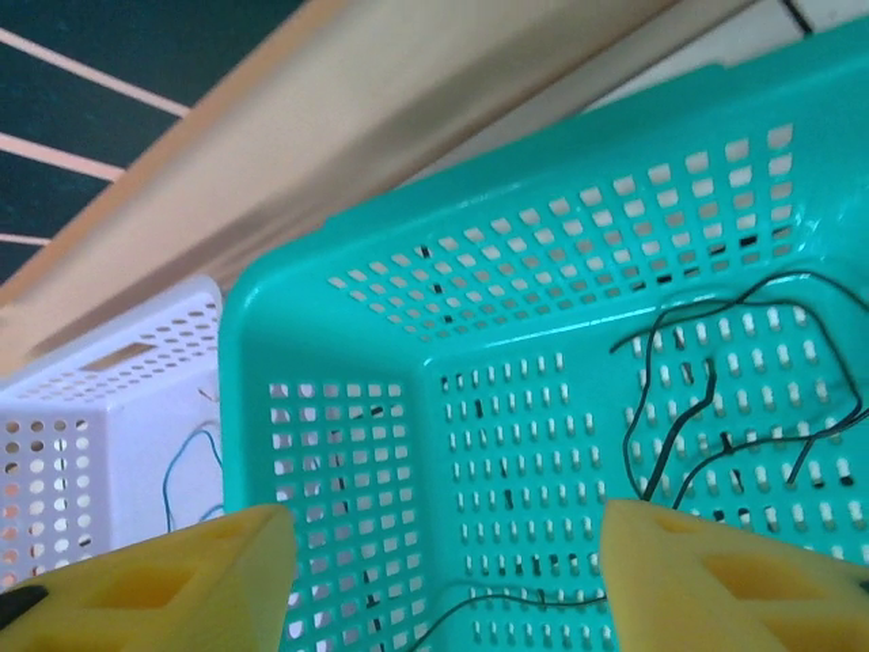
Input: Is the teal basket seen at (429, 397) left or right of the gripper, and by how much? No need to be exact. Say it as you would aloud.
Output: five millimetres left
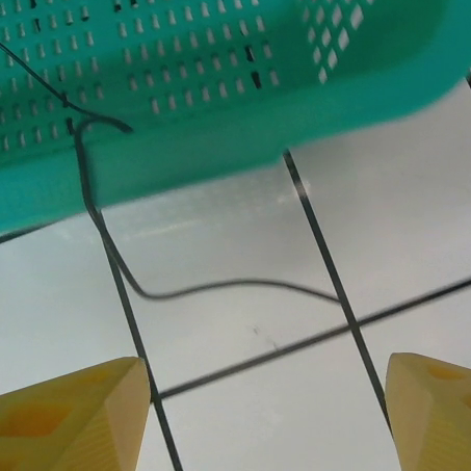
Input: Is the teal basket seen at (229, 68) left or right of the gripper, and by how much? No need to be exact. Say it as you would aloud.
Output: seventeen millimetres left
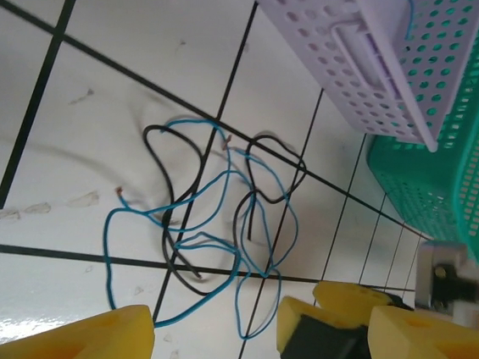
Input: Is the teal basket seen at (445, 192) left or right of the gripper, and by how much? No need to be exact. Say it as you would aloud.
Output: one hundred sixty-seven millimetres right
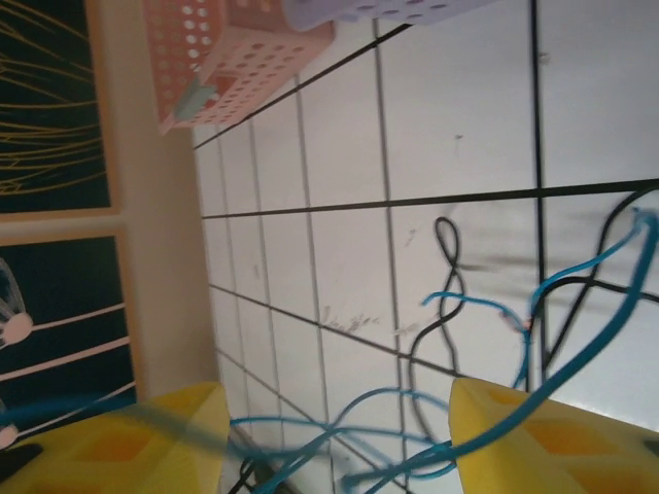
Input: Is the pink basket seen at (222, 54) left or right of the gripper, and by how much? No need to be exact. Say it as you would aloud.
Output: sixty-nine millimetres left
